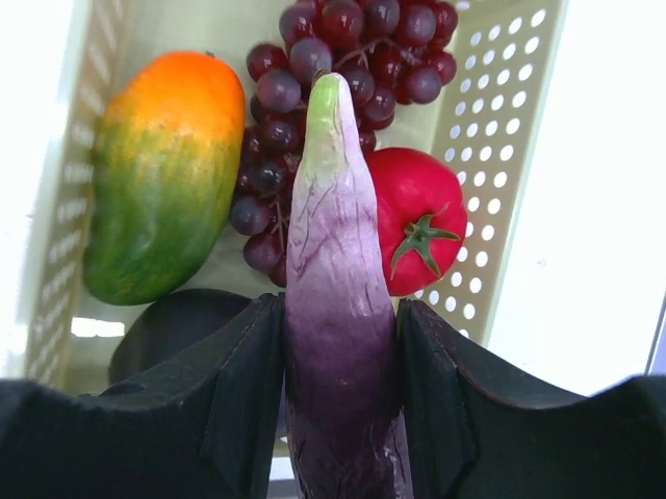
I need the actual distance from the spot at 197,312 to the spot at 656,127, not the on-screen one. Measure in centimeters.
43 cm.

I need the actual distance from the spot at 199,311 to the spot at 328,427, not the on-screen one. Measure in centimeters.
11 cm.

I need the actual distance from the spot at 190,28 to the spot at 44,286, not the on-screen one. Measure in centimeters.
15 cm.

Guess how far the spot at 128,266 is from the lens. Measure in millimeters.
199 mm.

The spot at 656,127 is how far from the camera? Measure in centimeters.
40 cm.

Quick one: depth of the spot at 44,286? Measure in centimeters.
16 cm.

